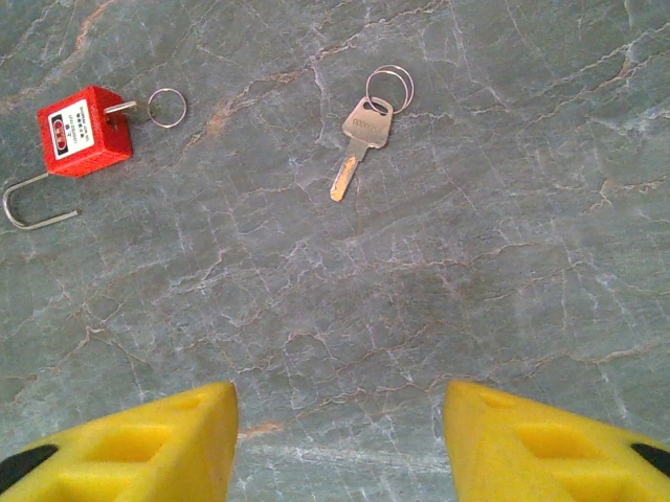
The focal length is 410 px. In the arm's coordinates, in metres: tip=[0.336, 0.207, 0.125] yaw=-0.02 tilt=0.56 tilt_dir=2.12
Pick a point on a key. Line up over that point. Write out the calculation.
Key: pixel (361, 135)
Where the gripper would land: (411, 324)
Error right in the image ≈ -0.023 m
Error up in the image ≈ 0.091 m
Image right, in the arm's axes = (cos(yaw), sin(yaw)) = (cos(-0.02), sin(-0.02)) = (1.000, -0.020)
Image up, in the arm's axes = (-sin(yaw), cos(yaw)) = (0.020, 1.000)
Move = error right × image right + error up × image up = -0.023 × (1.000, -0.020) + 0.091 × (0.020, 1.000) = (-0.021, 0.091) m
New position = tip + move = (0.336, 0.207) + (-0.021, 0.091) = (0.315, 0.298) m
Distance to move = √((-0.021)² + 0.091²) = 0.093 m
Lined up before moving (within 0.02 m)? 0.093 ≥ 0.02, so no
